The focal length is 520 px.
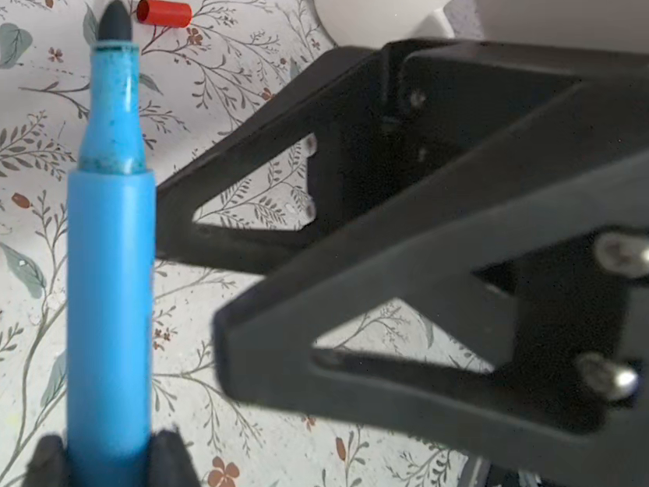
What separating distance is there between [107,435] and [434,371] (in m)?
0.062

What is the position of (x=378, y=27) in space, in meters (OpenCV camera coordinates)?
(0.045, -0.180, 0.499)

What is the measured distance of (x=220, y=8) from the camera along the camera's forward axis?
1.315ft

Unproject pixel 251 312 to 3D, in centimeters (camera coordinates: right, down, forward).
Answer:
(-1.2, 1.1, 9.2)

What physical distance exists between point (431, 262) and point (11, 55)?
9.70 inches

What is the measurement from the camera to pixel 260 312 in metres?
0.091

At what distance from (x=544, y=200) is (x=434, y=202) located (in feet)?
0.046

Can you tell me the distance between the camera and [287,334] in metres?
0.094

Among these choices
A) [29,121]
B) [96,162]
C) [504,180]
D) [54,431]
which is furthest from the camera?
[29,121]

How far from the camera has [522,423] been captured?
0.374ft

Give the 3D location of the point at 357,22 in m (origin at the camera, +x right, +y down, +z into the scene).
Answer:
(0.028, -0.186, 0.498)

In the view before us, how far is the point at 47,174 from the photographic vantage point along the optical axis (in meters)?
0.237

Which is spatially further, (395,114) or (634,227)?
(395,114)

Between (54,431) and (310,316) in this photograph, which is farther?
(54,431)

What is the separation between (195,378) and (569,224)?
0.698ft

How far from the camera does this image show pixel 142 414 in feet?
0.286

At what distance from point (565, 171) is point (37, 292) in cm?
20.2

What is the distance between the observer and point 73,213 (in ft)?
0.253

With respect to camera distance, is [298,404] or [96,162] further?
[298,404]

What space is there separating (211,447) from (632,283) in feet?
0.686

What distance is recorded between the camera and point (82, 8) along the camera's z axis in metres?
0.290

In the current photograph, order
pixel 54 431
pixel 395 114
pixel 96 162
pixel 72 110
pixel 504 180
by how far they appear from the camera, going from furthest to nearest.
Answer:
pixel 72 110 > pixel 54 431 > pixel 395 114 > pixel 504 180 > pixel 96 162

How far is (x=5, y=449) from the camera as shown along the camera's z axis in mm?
189
